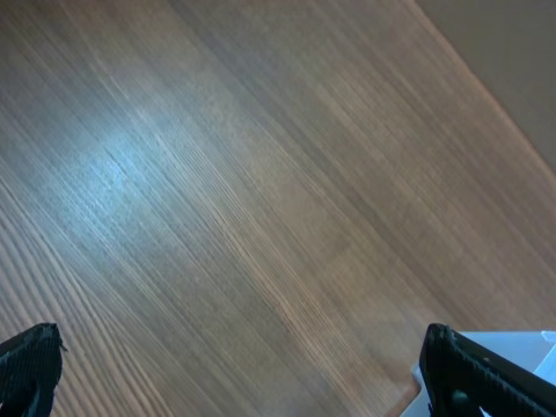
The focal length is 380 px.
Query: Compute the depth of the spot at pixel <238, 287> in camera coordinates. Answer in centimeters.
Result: roughly 34.0 centimeters
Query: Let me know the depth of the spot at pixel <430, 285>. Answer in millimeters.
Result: roughly 400 millimeters
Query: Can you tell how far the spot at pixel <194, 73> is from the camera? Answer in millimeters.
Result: roughly 375 millimeters
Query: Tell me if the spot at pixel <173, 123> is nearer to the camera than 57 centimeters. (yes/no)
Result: yes
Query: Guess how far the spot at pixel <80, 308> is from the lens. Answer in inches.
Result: roughly 11.7 inches
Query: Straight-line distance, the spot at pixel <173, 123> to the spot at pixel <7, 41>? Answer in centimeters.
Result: roughly 17.0 centimeters
